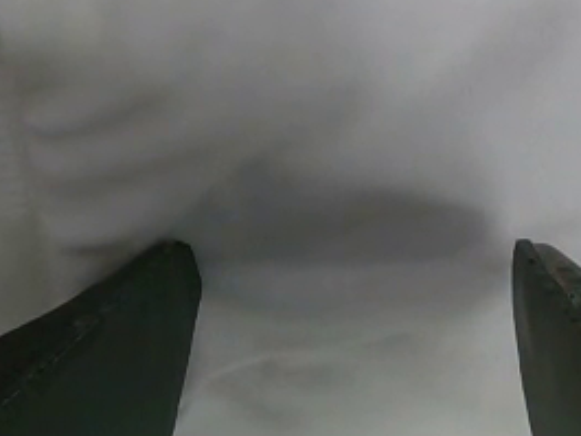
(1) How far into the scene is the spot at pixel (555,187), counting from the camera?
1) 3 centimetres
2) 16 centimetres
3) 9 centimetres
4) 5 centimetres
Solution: 2)
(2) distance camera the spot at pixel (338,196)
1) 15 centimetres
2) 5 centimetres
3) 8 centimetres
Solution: 1)
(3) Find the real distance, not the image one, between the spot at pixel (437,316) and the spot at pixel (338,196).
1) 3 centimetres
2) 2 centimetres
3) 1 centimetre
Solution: 1)
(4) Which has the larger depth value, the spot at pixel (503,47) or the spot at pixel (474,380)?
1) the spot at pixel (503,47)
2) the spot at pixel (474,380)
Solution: 2)
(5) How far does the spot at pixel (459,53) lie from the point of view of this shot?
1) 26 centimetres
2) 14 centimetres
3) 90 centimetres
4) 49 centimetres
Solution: 2)
